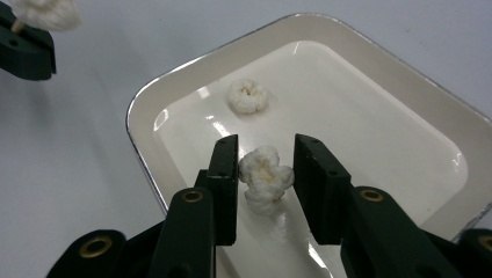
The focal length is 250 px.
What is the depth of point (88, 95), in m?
0.171
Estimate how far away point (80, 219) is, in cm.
12.6
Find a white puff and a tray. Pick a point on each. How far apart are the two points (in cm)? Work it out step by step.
White puff: at (248, 95), depth ≈ 14.5 cm
Tray: at (407, 137), depth ≈ 13.6 cm
Offset in the image plane ≈ 9.0 cm
Depth offset = 14.5 - 13.6 = 0.9 cm
Total distance = √(offset in the image plane² + depth offset²) = √(9.0² + 0.9²) = 9.0 cm
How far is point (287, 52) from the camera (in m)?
0.178
